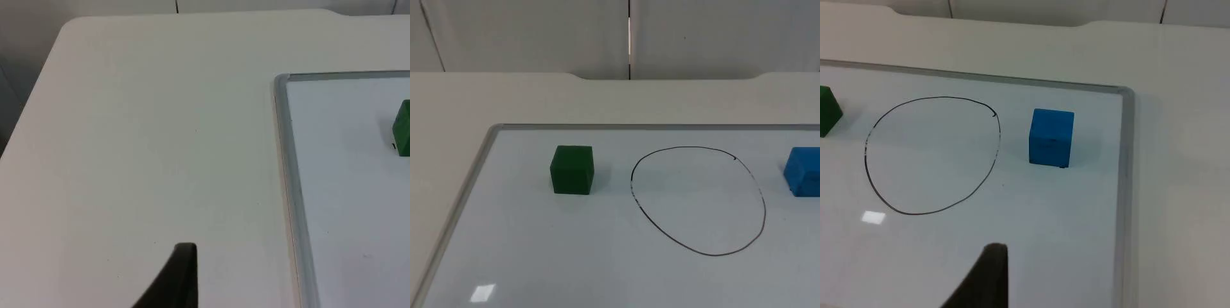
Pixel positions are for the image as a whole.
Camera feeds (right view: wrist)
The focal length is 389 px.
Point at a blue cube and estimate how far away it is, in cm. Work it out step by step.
Pixel: (1051, 137)
Opposite edges: (1047, 164), (1053, 110)
Apparent size = √((1053 − 1047)² + (164 − 110)²) = 54 px
True size ≈ 6.6 cm
Distance = focal length × true size ÷ apparent size = 389 × 6.6 ÷ 54 = 47.5 cm
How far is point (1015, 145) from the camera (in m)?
0.502
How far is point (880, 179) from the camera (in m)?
0.478
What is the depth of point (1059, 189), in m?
0.454
